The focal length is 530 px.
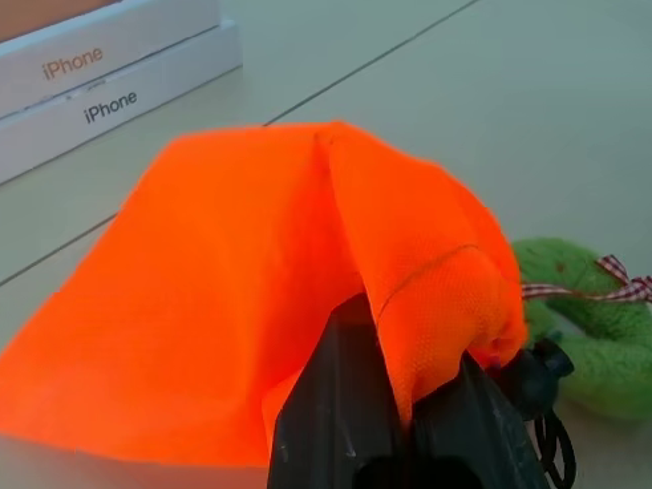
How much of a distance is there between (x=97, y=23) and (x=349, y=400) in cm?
26.3

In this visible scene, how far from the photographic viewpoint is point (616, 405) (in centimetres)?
16.6

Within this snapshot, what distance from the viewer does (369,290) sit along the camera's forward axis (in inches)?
2.76

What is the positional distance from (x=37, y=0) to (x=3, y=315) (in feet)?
0.536

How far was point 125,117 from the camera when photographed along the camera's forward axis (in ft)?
0.958

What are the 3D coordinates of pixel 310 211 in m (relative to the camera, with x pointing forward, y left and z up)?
(0.095, 0.003, 0.006)

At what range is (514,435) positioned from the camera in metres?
0.061

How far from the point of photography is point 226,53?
0.323 metres

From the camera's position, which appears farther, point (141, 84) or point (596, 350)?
point (141, 84)

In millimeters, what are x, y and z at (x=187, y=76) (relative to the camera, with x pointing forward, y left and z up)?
(310, 80, 97)

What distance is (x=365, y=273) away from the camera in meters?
0.072

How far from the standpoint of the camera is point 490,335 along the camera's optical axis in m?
0.074

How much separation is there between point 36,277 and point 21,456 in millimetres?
80

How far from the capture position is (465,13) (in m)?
0.385

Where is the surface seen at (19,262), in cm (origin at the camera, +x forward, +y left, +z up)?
(22.5, 13.1, -0.8)

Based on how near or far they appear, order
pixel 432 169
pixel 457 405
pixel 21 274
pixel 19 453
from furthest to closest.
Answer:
pixel 21 274 > pixel 19 453 > pixel 432 169 > pixel 457 405

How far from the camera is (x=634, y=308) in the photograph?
190 mm

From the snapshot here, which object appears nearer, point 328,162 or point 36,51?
point 328,162

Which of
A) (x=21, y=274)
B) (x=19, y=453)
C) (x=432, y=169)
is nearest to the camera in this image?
(x=432, y=169)

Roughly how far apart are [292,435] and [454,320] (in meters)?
0.025

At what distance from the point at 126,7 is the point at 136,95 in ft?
0.142
